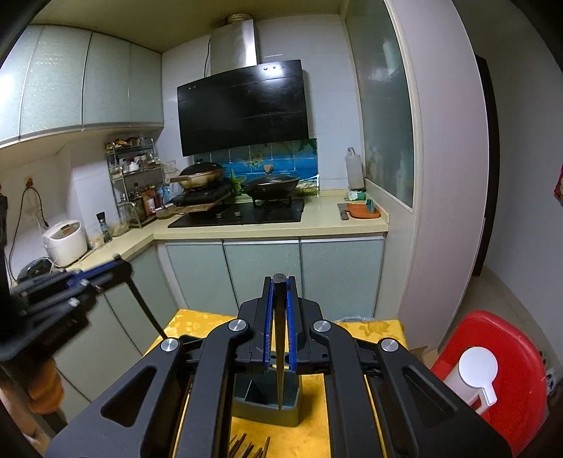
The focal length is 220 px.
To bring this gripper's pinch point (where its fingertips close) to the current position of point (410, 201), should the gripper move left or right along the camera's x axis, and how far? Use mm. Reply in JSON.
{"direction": "right", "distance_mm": 430}

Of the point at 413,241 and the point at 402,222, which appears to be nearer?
the point at 413,241

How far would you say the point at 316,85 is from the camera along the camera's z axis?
1145 millimetres

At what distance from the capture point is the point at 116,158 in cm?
102.8

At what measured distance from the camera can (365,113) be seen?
1.078 metres

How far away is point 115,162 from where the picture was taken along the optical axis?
1.022 m

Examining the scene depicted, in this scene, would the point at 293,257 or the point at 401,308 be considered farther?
the point at 293,257

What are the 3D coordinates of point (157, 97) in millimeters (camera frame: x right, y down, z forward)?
(-931, -1019, 1222)

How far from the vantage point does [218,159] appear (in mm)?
1417

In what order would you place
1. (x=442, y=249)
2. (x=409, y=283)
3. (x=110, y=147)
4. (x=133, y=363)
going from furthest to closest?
(x=110, y=147) → (x=133, y=363) → (x=409, y=283) → (x=442, y=249)

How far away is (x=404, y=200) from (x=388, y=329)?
451mm

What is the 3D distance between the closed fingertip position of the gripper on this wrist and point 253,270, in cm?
92.9

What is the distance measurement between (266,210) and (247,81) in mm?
806

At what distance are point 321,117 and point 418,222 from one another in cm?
96.8

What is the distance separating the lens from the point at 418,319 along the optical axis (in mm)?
692

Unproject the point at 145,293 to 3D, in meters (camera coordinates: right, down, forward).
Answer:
(-0.719, 0.333, 0.975)

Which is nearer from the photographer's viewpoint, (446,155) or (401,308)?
(446,155)

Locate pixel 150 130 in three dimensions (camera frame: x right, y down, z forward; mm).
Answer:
(-962, -755, 1281)

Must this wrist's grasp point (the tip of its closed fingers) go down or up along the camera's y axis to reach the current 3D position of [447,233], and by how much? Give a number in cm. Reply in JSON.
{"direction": "up", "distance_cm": 3.0}

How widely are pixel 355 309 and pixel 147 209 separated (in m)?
1.439

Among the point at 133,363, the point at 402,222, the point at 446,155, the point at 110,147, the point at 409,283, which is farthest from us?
the point at 110,147

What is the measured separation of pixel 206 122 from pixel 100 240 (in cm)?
97.7

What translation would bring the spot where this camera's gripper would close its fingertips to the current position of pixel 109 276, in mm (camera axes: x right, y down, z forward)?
(-135, -1, 0)

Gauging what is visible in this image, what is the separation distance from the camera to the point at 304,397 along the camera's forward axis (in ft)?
1.103

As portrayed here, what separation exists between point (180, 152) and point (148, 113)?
1.337ft

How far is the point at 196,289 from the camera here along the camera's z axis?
1156 millimetres

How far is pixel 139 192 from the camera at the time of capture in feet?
4.099
